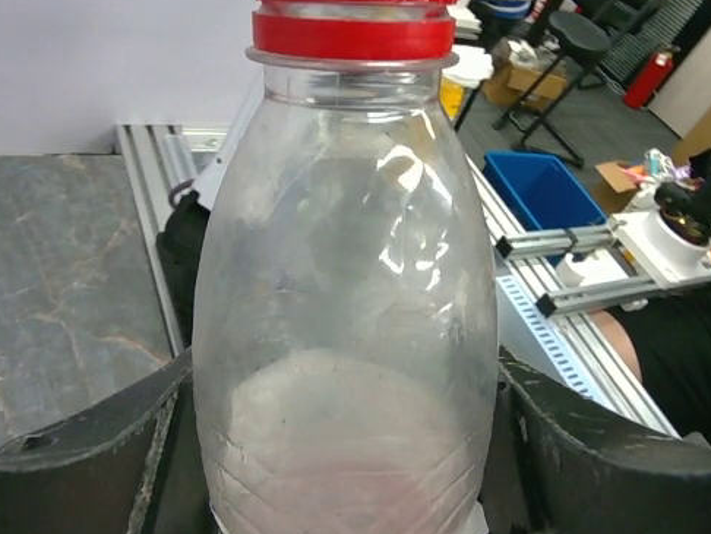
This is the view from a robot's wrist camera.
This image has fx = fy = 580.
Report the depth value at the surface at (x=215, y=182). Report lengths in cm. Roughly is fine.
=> approx. 50 cm
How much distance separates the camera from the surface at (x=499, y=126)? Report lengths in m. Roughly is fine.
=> approx. 2.88 m
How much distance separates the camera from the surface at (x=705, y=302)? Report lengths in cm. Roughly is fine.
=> approx. 97 cm
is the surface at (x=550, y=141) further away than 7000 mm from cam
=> no
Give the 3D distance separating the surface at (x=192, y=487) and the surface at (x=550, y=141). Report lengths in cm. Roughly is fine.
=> approx. 317 cm
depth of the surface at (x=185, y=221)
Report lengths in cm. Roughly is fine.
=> approx. 51 cm
